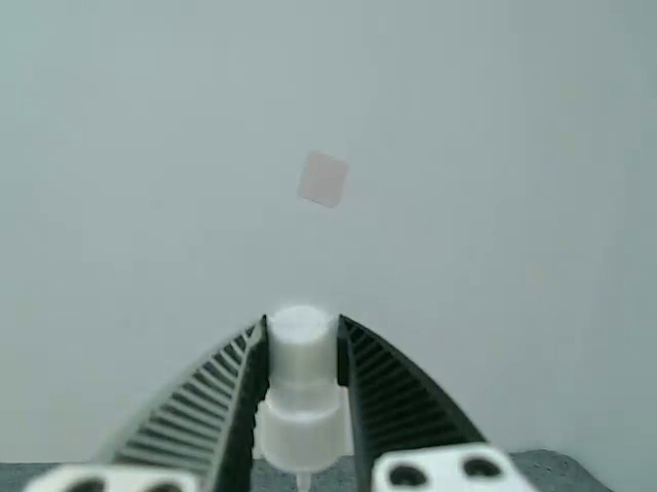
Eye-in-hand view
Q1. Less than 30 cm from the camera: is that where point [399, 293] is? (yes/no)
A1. no

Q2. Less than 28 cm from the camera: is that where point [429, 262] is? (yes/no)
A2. no

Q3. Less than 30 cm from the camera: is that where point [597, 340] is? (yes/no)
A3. no

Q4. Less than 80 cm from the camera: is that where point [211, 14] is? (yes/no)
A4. yes

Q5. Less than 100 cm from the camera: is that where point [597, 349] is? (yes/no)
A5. yes

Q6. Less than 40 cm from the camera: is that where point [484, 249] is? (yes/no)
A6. no

